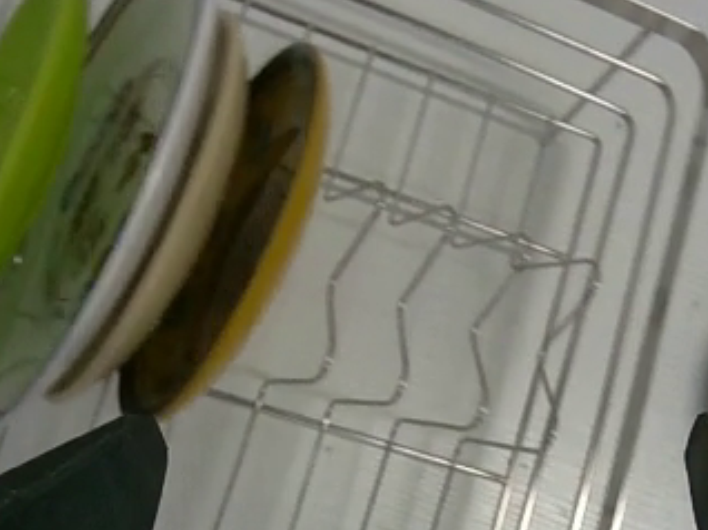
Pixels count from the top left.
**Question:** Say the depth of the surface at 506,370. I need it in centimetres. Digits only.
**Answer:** 41.1

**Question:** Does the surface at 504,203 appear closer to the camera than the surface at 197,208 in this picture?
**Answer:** No

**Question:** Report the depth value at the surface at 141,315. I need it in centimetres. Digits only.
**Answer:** 26.3

